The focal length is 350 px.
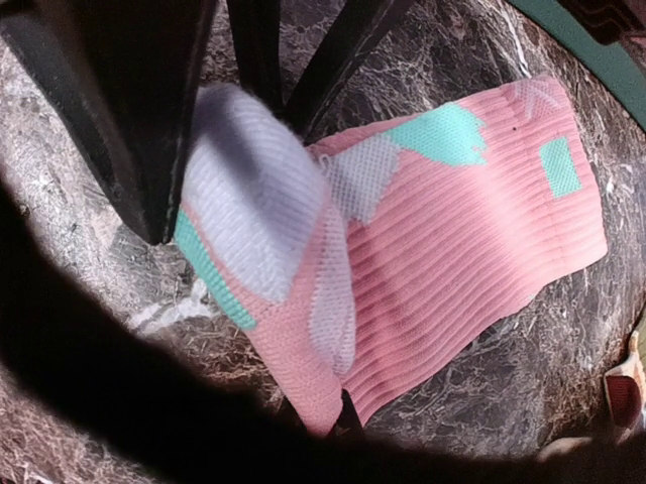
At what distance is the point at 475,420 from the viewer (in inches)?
5.64

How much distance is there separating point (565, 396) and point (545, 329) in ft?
0.204

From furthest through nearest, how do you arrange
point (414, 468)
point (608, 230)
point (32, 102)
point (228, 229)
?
point (608, 230) → point (414, 468) → point (32, 102) → point (228, 229)

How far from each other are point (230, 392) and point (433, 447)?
9.9 centimetres

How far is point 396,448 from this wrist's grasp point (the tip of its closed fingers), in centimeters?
6.6

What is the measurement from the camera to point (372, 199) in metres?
0.109

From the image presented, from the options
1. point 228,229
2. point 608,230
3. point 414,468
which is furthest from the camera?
point 608,230

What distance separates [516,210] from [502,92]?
0.051 meters

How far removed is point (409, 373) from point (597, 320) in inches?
6.40

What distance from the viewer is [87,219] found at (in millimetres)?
101

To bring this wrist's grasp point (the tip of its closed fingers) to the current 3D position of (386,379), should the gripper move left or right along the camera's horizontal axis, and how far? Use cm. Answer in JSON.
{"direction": "right", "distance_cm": 2.5}

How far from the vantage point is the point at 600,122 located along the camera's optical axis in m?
0.173

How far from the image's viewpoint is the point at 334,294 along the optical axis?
0.241ft

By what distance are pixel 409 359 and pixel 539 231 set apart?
0.073 meters

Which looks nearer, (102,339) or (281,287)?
(281,287)

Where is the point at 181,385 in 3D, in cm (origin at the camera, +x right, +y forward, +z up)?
(-4.7, 10.9, -5.1)

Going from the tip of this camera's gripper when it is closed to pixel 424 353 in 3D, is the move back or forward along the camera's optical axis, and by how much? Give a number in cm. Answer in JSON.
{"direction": "forward", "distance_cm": 2.1}

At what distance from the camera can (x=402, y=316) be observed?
0.364ft

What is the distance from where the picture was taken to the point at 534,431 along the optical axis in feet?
0.515

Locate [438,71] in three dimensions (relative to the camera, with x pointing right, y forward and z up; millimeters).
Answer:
(56, 136, 77)

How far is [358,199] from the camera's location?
10.9 cm

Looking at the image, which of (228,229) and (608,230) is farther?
(608,230)

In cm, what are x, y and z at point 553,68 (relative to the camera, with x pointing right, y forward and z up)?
(14.8, 16.0, 10.8)

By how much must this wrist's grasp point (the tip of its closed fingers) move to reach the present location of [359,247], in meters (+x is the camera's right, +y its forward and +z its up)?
(0.014, 0.015, 0.050)

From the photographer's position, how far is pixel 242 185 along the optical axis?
0.060m

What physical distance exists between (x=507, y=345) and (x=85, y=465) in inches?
7.77
